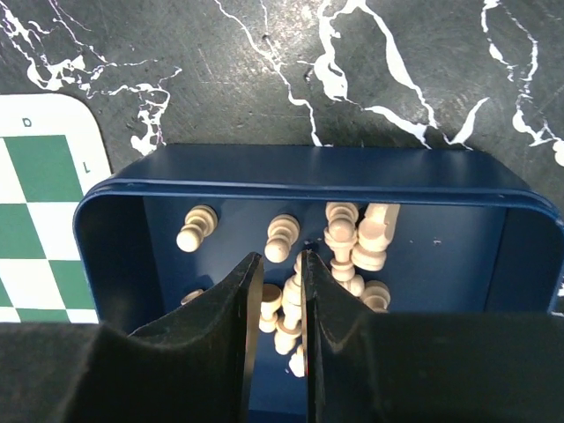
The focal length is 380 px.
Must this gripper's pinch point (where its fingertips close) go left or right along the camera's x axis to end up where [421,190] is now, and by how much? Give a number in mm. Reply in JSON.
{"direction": "right", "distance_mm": 48}

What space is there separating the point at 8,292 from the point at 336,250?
0.699 ft

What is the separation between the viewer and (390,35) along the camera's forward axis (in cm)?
15.7

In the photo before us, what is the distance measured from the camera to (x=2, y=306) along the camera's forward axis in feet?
0.837

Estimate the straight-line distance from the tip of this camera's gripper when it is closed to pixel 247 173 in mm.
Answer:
36

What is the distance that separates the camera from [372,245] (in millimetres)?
178

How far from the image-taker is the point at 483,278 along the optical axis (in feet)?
0.634

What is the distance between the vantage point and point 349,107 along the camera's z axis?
0.563 feet

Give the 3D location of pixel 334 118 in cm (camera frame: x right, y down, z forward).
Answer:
(2.4, -4.3, 17.5)

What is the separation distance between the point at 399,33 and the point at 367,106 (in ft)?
0.103

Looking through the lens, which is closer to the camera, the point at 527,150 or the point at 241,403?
the point at 241,403

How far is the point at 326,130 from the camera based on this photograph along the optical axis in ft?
0.582

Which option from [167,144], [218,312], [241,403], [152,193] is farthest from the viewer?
[167,144]

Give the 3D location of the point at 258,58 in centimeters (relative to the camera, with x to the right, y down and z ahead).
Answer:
(-1.0, -6.7, 16.9)

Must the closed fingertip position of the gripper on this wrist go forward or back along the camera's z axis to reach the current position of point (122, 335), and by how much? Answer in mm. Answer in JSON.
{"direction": "back", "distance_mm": 108}

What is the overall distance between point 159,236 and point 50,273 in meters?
0.081

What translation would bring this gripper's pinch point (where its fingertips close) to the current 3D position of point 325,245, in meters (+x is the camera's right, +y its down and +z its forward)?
(0.024, -0.001, 0.051)

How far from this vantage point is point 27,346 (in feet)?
0.108

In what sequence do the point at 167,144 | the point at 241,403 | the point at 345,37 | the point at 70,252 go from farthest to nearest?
the point at 70,252 > the point at 167,144 > the point at 345,37 > the point at 241,403

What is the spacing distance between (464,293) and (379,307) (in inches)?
1.87

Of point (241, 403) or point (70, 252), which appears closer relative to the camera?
point (241, 403)

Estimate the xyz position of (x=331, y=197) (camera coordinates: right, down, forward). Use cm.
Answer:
(1.7, -0.5, 12.8)

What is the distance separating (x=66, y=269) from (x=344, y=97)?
190 mm

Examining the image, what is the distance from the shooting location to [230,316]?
94mm

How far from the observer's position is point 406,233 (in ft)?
0.622

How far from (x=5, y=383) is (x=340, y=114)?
0.161 metres

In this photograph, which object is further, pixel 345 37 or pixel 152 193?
pixel 345 37
